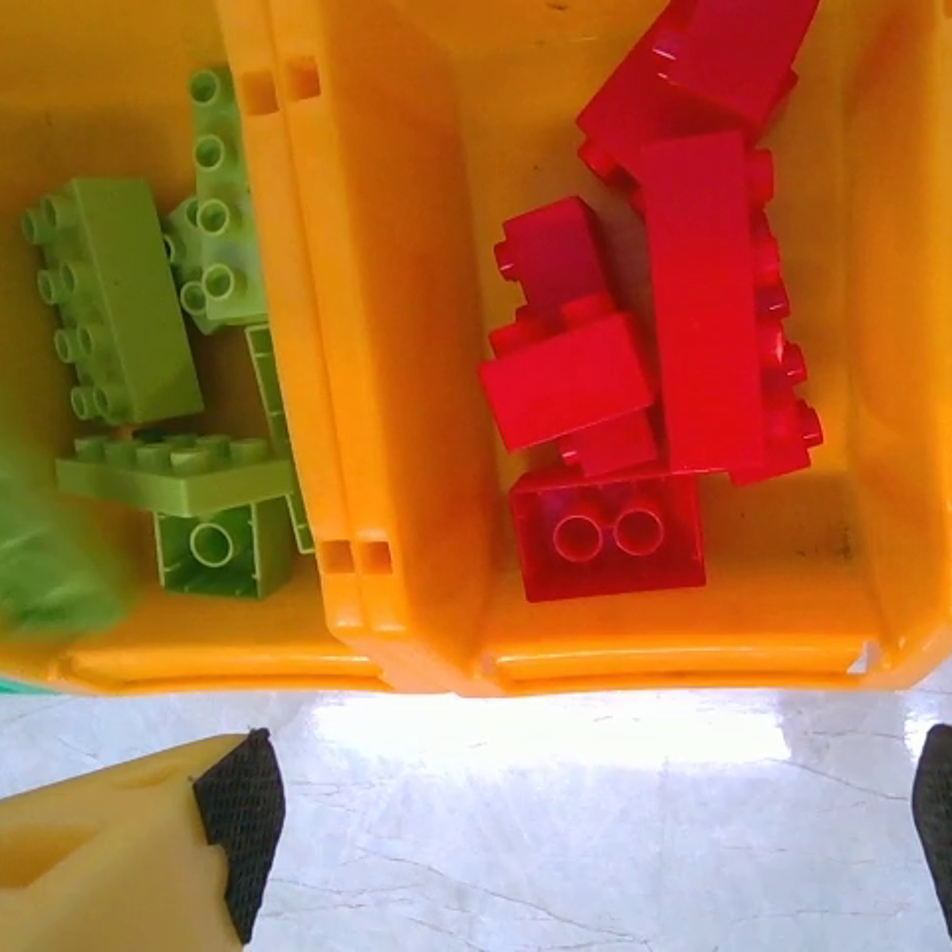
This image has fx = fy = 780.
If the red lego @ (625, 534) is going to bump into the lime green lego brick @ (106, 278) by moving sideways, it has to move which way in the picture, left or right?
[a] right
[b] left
b
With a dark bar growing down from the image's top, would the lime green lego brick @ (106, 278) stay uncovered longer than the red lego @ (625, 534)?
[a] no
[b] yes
a
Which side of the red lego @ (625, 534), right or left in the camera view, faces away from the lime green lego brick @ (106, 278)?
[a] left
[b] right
b
